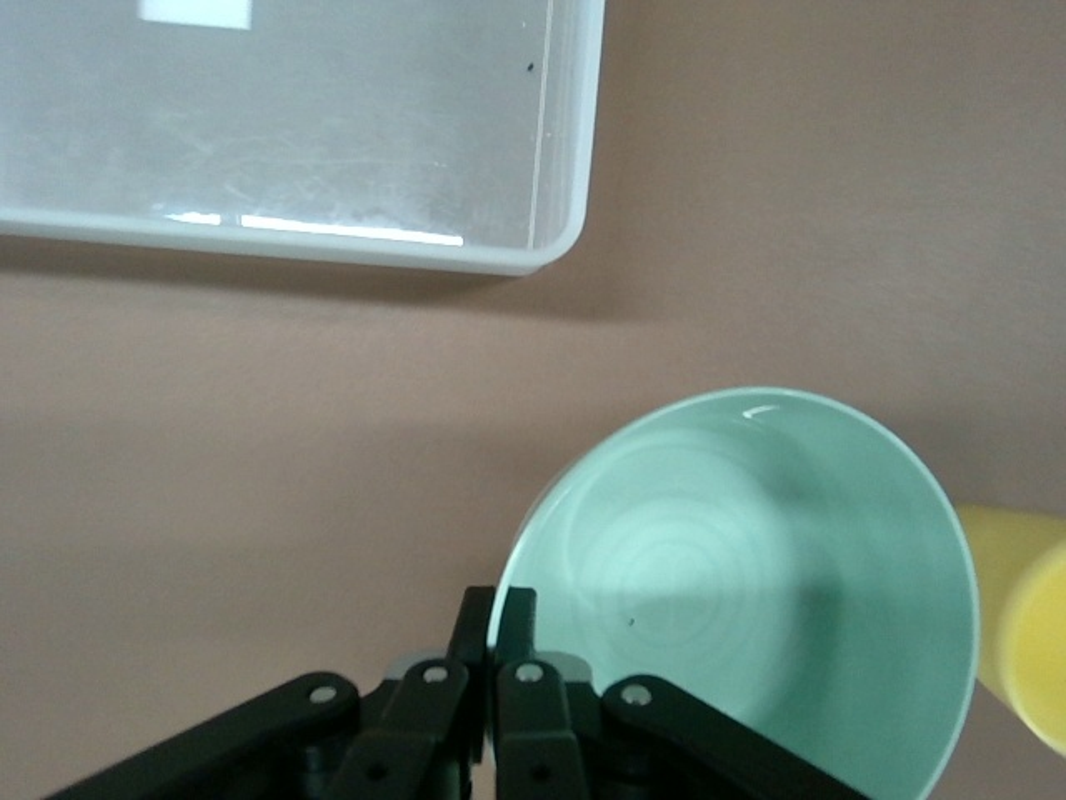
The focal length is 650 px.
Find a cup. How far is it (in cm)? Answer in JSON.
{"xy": [753, 549], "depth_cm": 18.5}
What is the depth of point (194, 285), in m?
0.271
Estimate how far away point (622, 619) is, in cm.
18.6
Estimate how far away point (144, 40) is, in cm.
26.3
